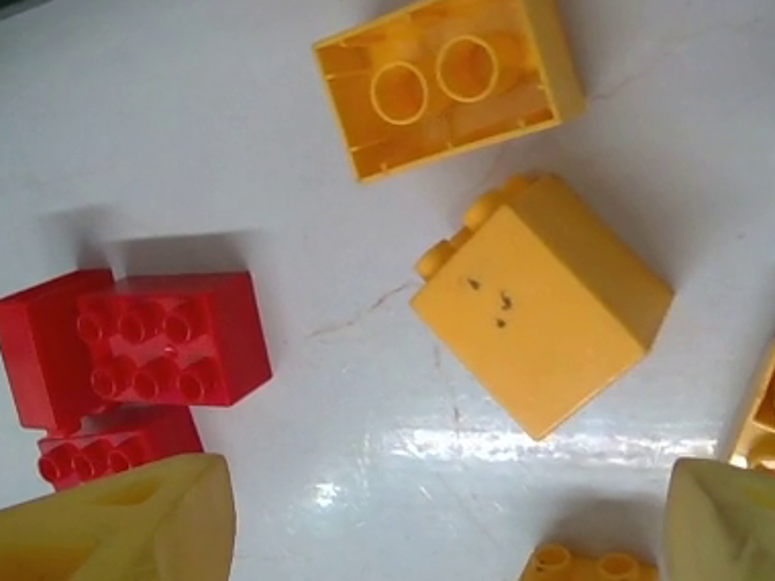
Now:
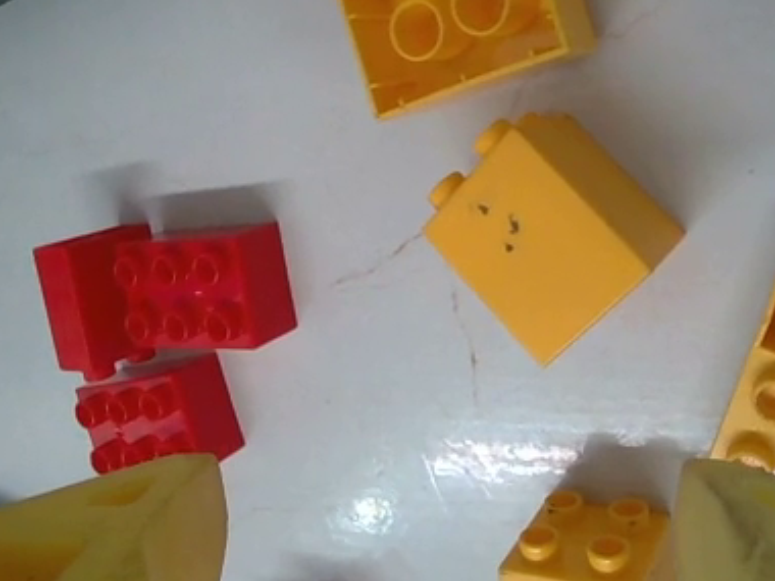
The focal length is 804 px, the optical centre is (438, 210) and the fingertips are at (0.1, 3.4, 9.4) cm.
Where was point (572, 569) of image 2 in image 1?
out of view
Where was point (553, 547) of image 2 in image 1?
out of view
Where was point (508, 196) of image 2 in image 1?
[500, 273]
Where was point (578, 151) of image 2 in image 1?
[568, 220]
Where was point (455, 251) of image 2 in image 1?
[445, 325]
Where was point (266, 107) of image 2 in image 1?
[235, 154]
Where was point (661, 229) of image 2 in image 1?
[651, 294]
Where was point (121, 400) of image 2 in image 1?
[88, 454]
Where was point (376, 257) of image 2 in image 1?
[355, 310]
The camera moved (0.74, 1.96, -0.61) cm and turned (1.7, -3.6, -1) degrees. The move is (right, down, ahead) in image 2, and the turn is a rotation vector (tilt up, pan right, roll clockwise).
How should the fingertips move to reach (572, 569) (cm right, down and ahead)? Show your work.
In image 1: out of view, so can't triangulate
Depth by eye ≈ 17.3 cm
Right of the camera = (x − centre x) × depth ÷ focal length = (572 − 438) × 17.3 ÷ 804 = 2.9 cm
Down from the camera = (y − centre y) × depth ÷ focal length = (569 − 210) × 17.3 ÷ 804 = 7.7 cm
From the fingertips = (right, down, depth) − fingertips = (2.9, 7.7, 17.3) − (0.1, 3.4, 9.4) = (2.8, 4.3, 7.9) cm
Between the fingers? no
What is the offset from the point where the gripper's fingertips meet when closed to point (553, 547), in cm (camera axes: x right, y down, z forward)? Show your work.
In image 1: out of view, so can't triangulate
Depth by eye ≈ 17.7 cm
Right of the camera = (x − centre x) × depth ÷ focal length = (553 − 438) × 17.7 ÷ 804 = 2.5 cm
Down from the camera = (y − centre y) × depth ÷ focal length = (547 − 210) × 17.7 ÷ 804 = 7.4 cm
From the fingertips = (right, down, depth) − fingertips = (2.5, 7.4, 17.7) − (0.1, 3.4, 9.4) = (2.4, 4.0, 8.3) cm
Between the fingers? no
